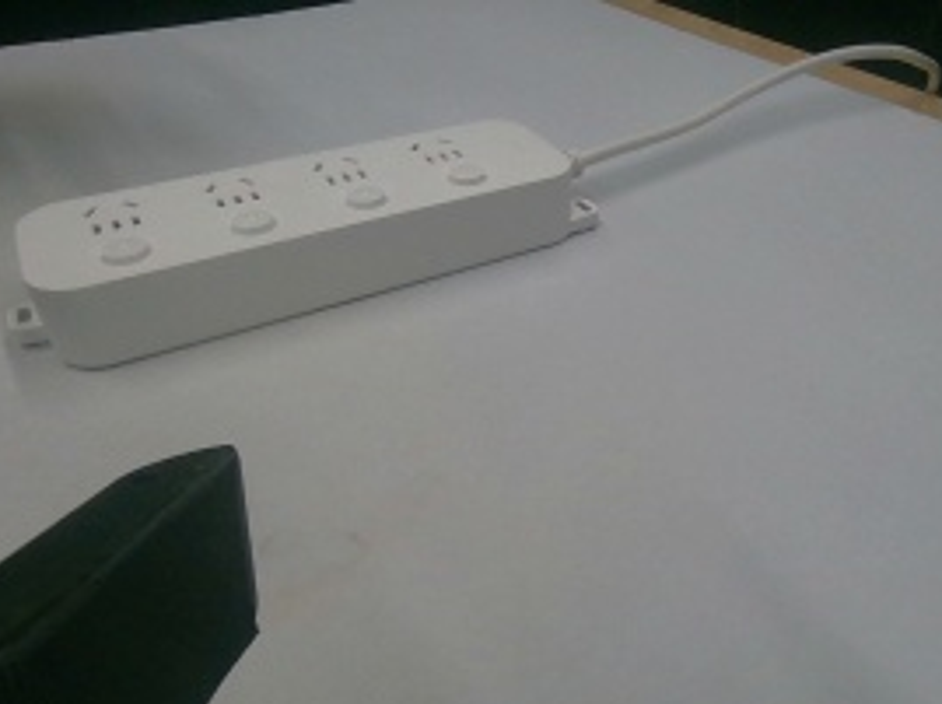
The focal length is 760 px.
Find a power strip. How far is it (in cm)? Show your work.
Location: (180, 260)
Edges: (32, 294), (567, 187)
Size in pixels = sqrt((567 - 32)^2 + (294 - 187)^2) = 546 px
Physical size: about 19.1 cm
Distance from the camera = focal length * physical size / size in pixels = 760 * 19.1 / 546 = 26.6 cm
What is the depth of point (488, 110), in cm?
43.8
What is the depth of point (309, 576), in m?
0.19
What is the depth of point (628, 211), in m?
0.35
